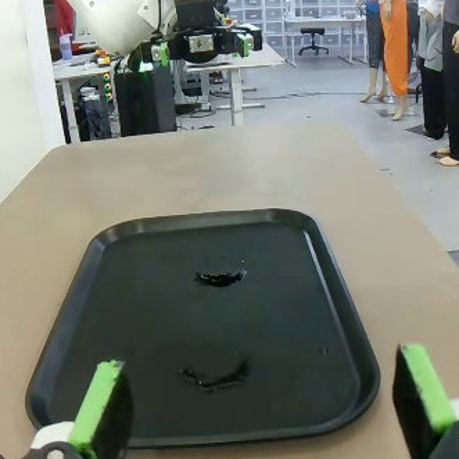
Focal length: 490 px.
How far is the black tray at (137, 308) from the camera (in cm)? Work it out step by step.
Physical span ≈ 26.6 cm
Edges: (46, 343), (357, 316)
Span in pixels = √((357 − 46)² + (343 − 316)²) = 312 px
Distance from the camera = focal length × physical span / span in pixels = 490 × 26.6 / 312 = 41.8 cm
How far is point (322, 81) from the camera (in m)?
5.42
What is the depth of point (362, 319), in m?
0.41
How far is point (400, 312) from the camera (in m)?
0.42
